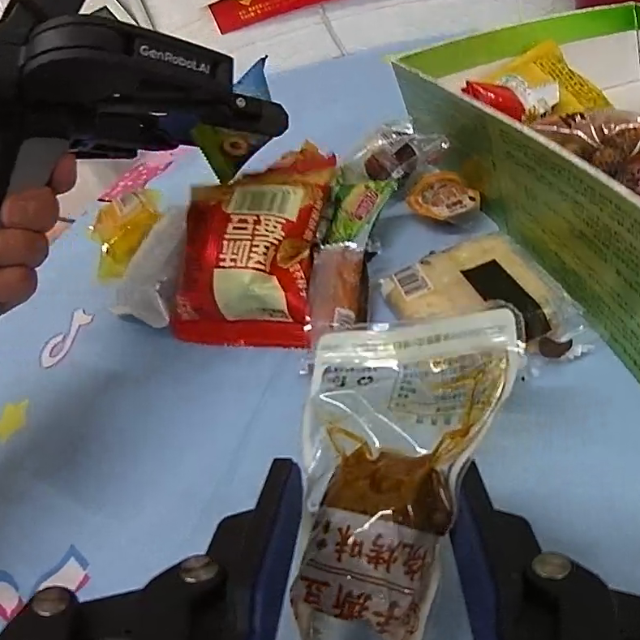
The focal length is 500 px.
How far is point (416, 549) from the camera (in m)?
0.104
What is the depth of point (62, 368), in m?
0.288
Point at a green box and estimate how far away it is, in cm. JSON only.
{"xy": [619, 259], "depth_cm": 13.8}
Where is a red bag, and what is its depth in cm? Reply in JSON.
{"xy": [246, 266], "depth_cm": 21.8}
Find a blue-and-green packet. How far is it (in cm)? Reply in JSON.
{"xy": [231, 144], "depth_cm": 22.3}
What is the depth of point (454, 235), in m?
0.246
